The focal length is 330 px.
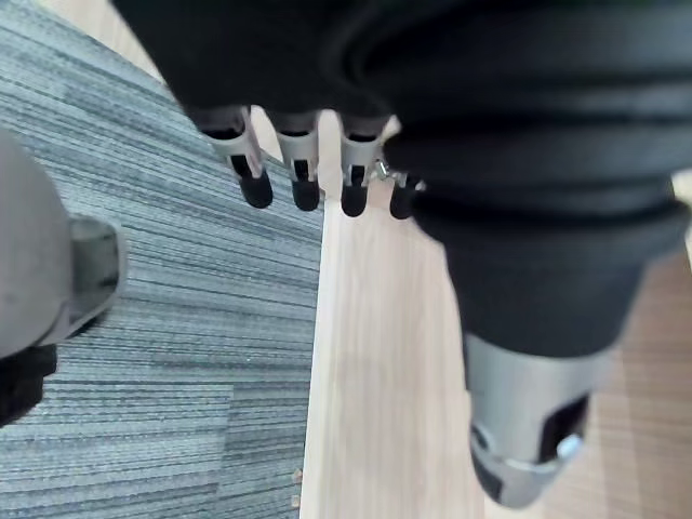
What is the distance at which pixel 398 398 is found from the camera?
1.645 ft

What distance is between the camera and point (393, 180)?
450 mm

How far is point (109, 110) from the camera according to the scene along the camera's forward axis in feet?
1.33

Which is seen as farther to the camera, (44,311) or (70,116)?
(70,116)

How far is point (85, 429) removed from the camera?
0.34 metres

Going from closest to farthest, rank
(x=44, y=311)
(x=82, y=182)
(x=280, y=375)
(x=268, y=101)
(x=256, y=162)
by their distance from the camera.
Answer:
1. (x=268, y=101)
2. (x=44, y=311)
3. (x=256, y=162)
4. (x=82, y=182)
5. (x=280, y=375)

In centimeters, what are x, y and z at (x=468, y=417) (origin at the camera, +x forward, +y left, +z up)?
(58.7, -20.7, -26.9)

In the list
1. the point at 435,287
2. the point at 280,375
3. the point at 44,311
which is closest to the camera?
the point at 44,311

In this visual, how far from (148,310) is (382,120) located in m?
0.40

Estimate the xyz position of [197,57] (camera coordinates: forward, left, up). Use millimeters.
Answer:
(56, 27, 36)

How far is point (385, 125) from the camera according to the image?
0.328ft

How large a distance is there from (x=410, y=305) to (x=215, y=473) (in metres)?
0.36

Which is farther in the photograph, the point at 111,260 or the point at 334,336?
the point at 334,336

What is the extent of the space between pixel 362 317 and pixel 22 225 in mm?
421

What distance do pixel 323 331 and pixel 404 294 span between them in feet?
0.50

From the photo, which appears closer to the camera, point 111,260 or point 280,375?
point 111,260

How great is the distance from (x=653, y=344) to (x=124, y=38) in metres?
0.74

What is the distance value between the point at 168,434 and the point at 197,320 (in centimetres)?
13.2

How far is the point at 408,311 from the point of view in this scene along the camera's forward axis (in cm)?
54.7

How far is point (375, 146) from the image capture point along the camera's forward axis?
108mm

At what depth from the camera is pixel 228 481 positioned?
0.41 meters

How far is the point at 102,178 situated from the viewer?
0.39 metres

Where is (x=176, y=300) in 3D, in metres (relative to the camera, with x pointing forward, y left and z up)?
(0.409, 0.221, -0.040)
